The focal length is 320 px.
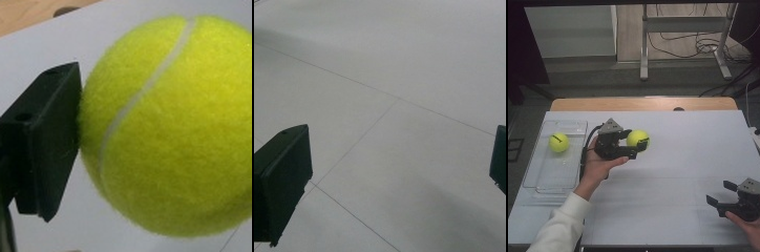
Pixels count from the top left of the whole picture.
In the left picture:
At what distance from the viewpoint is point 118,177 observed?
92mm

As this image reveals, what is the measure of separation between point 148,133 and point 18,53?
29.0 centimetres

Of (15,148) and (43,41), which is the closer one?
(15,148)

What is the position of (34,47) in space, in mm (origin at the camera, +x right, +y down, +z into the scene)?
(-96, -83, 348)

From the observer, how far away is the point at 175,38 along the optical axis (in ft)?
0.29

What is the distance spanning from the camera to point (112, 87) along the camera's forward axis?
9.1cm

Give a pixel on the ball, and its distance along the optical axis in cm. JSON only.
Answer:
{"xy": [187, 126], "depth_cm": 8.1}

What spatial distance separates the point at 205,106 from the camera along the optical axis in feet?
0.26

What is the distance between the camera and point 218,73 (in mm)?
82

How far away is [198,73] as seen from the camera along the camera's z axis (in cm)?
8.2

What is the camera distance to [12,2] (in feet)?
1.43

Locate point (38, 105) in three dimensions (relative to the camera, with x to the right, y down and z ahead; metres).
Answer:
(-0.022, -0.005, 0.085)

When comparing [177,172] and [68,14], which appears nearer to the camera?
[177,172]

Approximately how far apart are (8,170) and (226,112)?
0.183 ft

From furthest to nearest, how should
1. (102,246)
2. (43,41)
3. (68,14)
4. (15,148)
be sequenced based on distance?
(68,14) > (43,41) > (102,246) > (15,148)

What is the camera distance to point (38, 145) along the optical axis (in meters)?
0.08

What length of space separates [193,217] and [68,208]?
0.523ft
